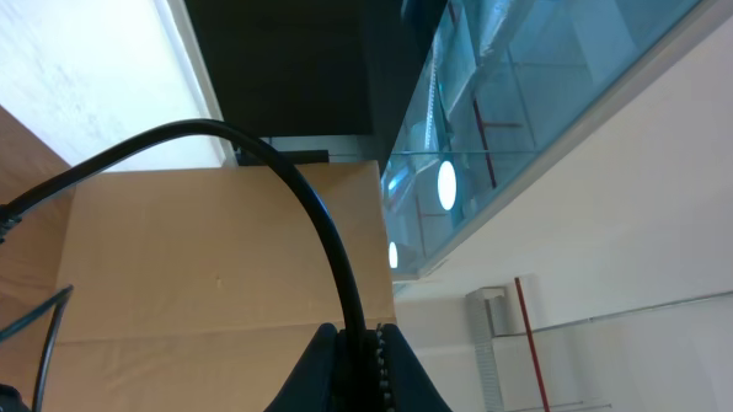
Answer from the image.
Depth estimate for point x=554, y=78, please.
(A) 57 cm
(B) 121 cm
B
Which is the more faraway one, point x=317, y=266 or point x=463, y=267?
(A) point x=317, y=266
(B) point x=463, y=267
B
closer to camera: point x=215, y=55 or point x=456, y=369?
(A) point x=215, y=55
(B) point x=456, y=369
A
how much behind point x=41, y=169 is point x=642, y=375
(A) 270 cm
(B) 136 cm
B
